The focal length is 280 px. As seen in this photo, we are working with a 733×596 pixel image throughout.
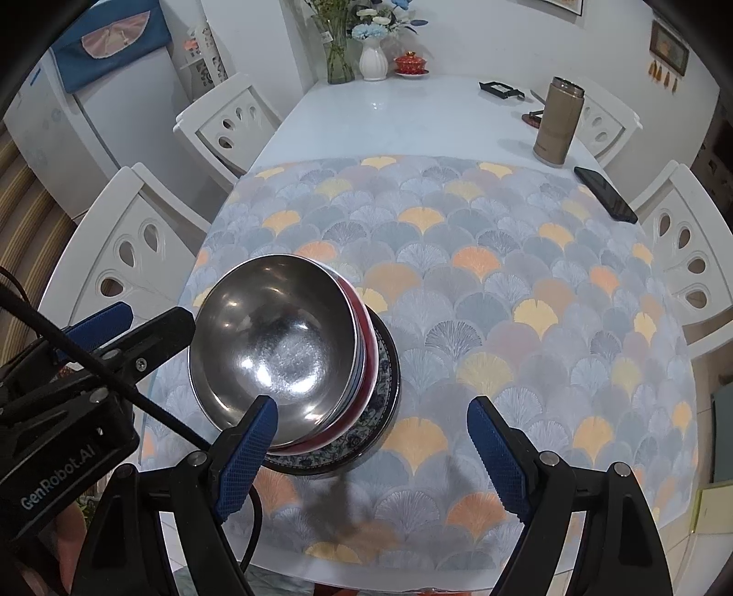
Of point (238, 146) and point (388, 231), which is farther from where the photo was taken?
point (238, 146)

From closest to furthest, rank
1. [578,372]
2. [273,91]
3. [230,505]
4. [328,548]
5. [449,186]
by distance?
[230,505] → [328,548] → [578,372] → [449,186] → [273,91]

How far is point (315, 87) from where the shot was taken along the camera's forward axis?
0.683m

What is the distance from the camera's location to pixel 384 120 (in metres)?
0.493

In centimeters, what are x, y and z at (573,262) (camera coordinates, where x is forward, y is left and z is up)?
(28.8, -26.6, 7.7)

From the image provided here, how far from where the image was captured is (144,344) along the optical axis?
0.081m

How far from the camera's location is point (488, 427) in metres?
0.091

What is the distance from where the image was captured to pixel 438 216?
0.334m

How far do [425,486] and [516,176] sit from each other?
446 mm

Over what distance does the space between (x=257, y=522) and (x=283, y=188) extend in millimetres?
441

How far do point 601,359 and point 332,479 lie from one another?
30.5 centimetres

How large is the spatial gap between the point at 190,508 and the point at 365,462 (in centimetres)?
19.3

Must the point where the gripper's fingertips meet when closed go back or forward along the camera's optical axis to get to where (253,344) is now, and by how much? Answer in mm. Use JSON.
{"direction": "forward", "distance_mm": 48}

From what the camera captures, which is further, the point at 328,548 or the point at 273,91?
the point at 273,91

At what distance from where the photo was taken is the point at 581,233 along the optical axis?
12.12 inches

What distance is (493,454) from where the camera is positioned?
0.281 feet

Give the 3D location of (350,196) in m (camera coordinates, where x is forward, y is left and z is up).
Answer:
(0.365, 0.025, 0.174)

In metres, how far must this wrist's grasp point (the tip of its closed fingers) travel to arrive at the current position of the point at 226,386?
0.097

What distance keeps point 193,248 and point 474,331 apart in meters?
0.542

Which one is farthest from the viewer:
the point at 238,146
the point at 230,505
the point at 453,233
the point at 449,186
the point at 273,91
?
the point at 273,91

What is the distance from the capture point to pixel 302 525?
0.200 meters

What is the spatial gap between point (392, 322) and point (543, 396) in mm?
169

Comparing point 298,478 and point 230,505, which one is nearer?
point 230,505

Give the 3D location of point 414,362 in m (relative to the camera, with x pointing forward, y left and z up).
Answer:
(0.257, -0.043, -0.037)

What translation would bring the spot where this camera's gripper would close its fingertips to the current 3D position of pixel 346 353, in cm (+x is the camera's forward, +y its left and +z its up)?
(2.3, 1.3, 2.0)

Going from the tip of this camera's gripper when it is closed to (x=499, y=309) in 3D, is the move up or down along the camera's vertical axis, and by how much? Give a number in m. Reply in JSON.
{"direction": "up", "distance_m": 0.050}

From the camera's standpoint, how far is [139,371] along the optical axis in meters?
0.076
